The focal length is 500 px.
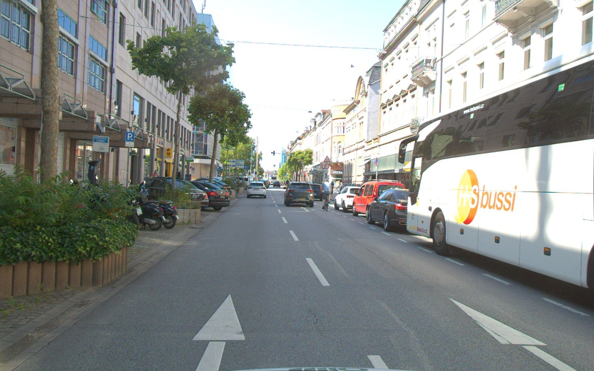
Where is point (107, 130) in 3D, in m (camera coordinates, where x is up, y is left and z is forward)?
(2.90, 11.25, 28.96)

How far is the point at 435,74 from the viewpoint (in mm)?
35979

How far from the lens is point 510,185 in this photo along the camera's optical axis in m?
8.72

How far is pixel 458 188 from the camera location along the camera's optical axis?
36.0 feet

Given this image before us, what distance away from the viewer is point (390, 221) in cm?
1748

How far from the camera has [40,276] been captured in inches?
258

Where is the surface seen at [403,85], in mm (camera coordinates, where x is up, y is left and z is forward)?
(8222, -9105, 44578)

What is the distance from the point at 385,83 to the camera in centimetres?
5256

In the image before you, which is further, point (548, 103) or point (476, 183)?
point (476, 183)

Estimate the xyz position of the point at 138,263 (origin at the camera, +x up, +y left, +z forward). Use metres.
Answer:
(-1.48, 3.12, 9.54)

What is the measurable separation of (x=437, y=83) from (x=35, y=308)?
3325cm

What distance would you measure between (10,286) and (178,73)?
1280 centimetres

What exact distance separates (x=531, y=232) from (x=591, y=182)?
5.12 ft

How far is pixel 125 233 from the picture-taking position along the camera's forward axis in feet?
26.4

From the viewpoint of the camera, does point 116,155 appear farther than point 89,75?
Yes

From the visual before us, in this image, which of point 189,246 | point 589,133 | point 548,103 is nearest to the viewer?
point 589,133

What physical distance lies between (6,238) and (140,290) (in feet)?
6.10

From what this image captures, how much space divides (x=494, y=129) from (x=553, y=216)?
8.13ft

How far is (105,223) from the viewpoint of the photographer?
25.5ft

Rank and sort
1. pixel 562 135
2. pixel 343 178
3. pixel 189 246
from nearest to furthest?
pixel 562 135 < pixel 189 246 < pixel 343 178

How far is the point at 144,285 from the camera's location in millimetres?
7440

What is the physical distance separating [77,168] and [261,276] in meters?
25.7
